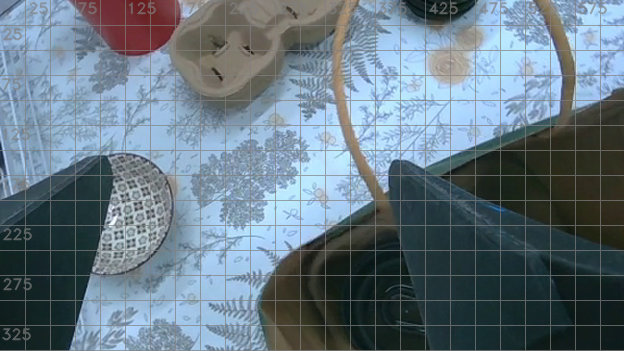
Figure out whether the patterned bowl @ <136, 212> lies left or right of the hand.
left
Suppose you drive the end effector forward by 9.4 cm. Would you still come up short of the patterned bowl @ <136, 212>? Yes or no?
Yes.
